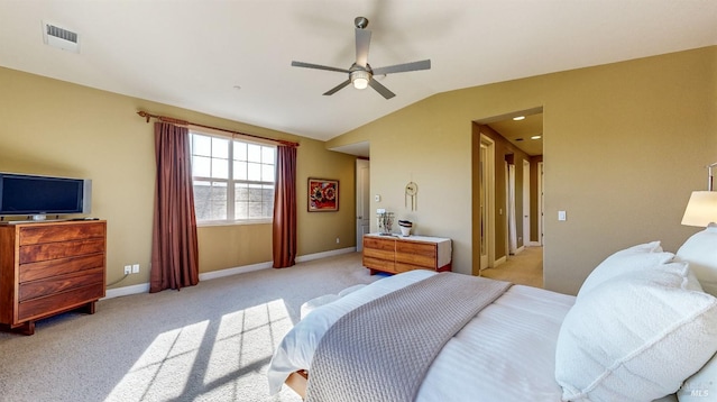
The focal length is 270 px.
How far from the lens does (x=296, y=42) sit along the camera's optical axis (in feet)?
9.13

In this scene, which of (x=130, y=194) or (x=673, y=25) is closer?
(x=673, y=25)

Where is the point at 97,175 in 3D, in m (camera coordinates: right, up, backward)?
(-3.24, 0.31, -3.38)

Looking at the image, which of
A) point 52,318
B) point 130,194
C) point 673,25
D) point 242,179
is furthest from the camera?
point 242,179

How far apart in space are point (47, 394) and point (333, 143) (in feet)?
16.6

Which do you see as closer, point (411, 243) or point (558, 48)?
point (558, 48)

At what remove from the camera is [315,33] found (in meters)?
2.67

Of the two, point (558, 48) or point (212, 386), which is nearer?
point (212, 386)

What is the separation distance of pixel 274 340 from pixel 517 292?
2.01m

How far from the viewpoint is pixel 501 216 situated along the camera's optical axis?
5.48 metres

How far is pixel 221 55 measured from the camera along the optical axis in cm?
290

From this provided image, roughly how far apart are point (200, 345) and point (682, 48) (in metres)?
5.20

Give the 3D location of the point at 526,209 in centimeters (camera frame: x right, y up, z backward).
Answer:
(440, -22, -714)

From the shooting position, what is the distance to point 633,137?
2.85 metres

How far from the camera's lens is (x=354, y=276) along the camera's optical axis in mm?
4439

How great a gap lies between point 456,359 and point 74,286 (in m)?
3.74

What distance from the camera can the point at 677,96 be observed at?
8.77ft

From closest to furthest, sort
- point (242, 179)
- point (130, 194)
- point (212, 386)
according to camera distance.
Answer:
1. point (212, 386)
2. point (130, 194)
3. point (242, 179)

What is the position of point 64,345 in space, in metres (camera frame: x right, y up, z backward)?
(-2.50, -1.22, -2.31)

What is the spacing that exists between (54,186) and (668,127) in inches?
249

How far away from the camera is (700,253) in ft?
3.98

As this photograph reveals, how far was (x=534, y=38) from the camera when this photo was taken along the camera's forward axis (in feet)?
8.68

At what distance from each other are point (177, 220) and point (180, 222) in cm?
5
